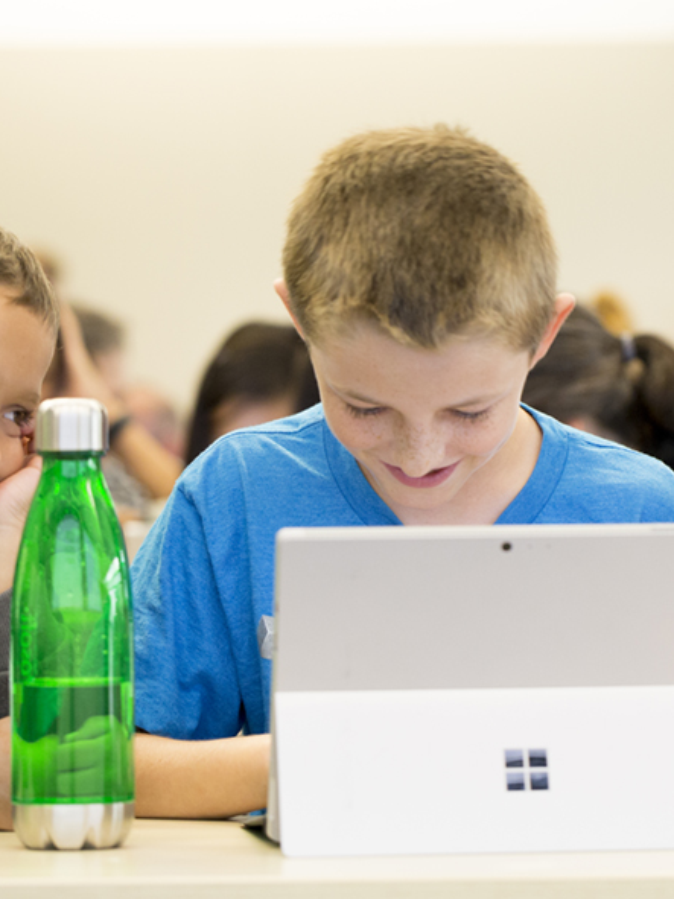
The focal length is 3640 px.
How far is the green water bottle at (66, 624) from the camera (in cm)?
214.7
